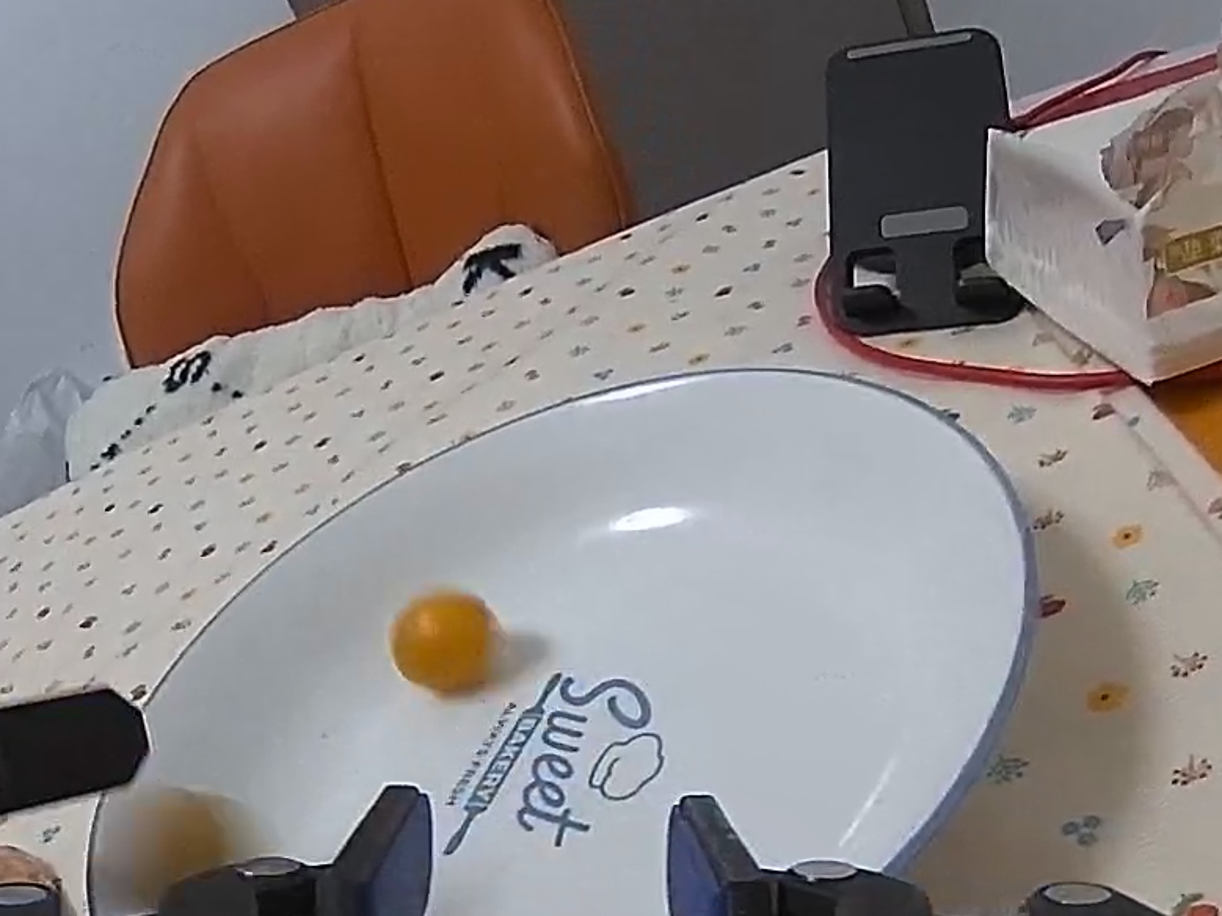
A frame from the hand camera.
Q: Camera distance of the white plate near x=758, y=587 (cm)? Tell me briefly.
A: The z-distance from the camera to the white plate near x=758, y=587 is 26.6 cm.
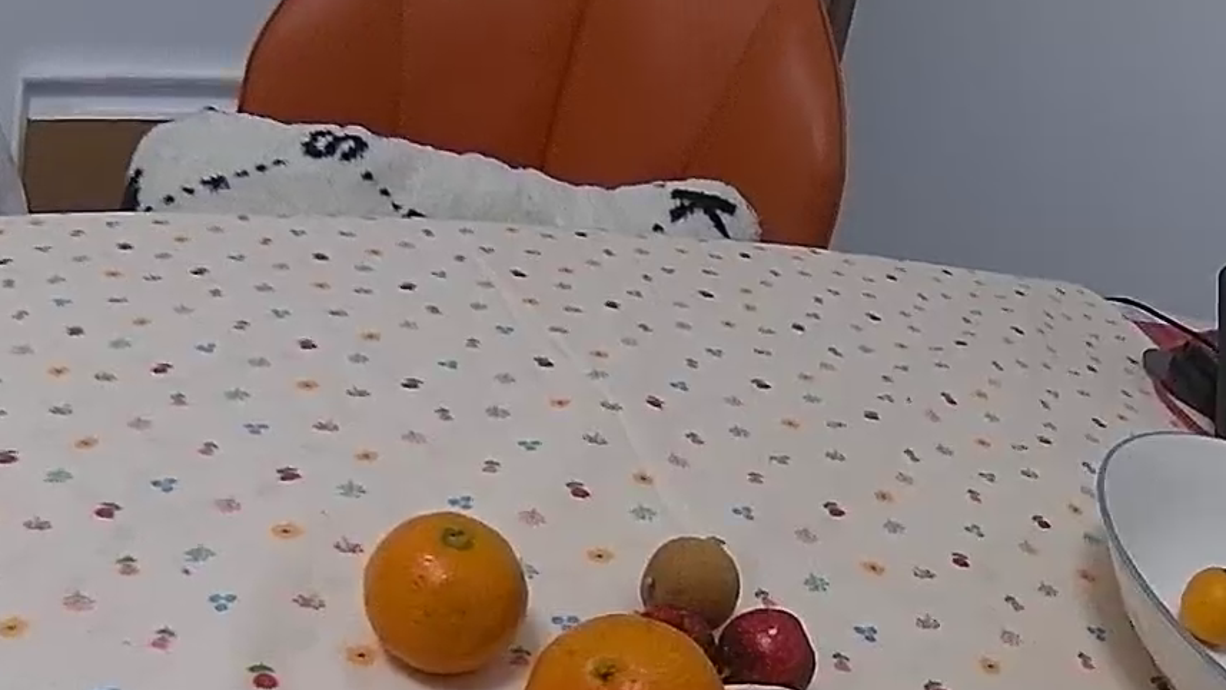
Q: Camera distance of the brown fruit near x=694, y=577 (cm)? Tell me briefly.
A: The z-distance from the camera to the brown fruit near x=694, y=577 is 26.7 cm.
